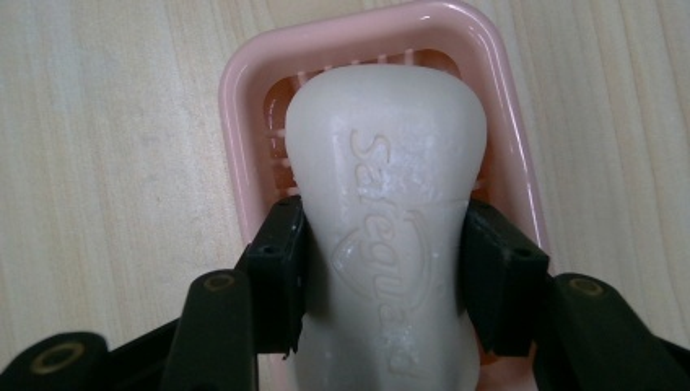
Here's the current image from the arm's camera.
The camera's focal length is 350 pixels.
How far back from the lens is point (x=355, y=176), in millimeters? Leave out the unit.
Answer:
73
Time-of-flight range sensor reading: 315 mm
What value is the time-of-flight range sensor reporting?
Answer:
The time-of-flight range sensor is reporting 315 mm.
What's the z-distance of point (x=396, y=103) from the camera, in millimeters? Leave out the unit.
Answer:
73
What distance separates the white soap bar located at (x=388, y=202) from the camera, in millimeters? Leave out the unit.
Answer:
72
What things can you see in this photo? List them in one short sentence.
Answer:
I can see a white bar of soap, a pink dish, black gripper fingers and a light wood-grain surface.
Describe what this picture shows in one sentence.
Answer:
Two black gripper fingers are on either side of a white bar of soap with Safeguard lettering, which is over a pink dish on a light wood-grain surface.
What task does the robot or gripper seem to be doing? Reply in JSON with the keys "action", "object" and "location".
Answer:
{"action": "grasping or releasing", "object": "white bar of soap", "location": "pink dish"}
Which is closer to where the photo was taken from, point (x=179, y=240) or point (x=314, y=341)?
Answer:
point (x=314, y=341)
